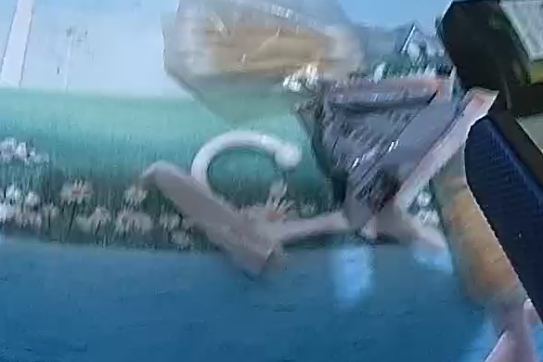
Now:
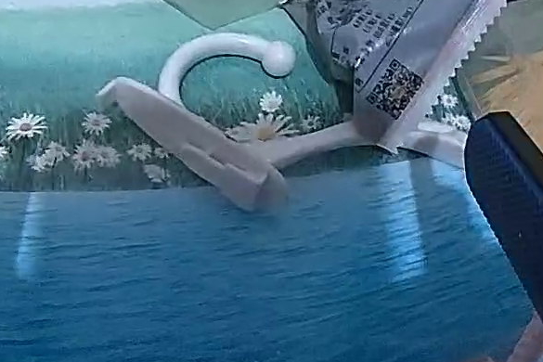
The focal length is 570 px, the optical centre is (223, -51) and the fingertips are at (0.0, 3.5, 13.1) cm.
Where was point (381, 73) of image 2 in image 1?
[368, 178]
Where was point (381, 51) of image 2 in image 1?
[370, 161]
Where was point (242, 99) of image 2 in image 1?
[255, 186]
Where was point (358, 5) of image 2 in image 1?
[357, 121]
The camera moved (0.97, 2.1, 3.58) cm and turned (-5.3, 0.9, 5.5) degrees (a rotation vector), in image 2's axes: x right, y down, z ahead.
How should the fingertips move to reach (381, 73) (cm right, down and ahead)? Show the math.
In image 1: (368, 178)
Lens distortion: too large to triangulate
Estimated depth ~ 14.0 cm
Right of the camera ~ 4.0 cm
Down from the camera ~ 3.2 cm
Offset = (right, down, depth) - fingertips = (4.0, 3.2, 14.0) - (0.0, 3.5, 13.1) = (4.0, -0.3, 0.9) cm
Would the fingertips close on that exact spot? maybe
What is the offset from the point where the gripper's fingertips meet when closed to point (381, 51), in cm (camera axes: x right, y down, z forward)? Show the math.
In image 1: (370, 161)
Lens distortion: too large to triangulate
Estimated depth ~ 14.1 cm
Right of the camera = (x - centre x) * depth / focal length = (381 - 223) * 14.1 / 570 = 3.9 cm
Down from the camera = (y - centre y) * depth / focal length = (51 - (-51)) * 14.1 / 570 = 2.5 cm
Offset = (right, down, depth) - fingertips = (3.9, 2.5, 14.1) - (0.0, 3.5, 13.1) = (3.9, -1.0, 1.0) cm
Would the fingertips close on that exact spot? maybe
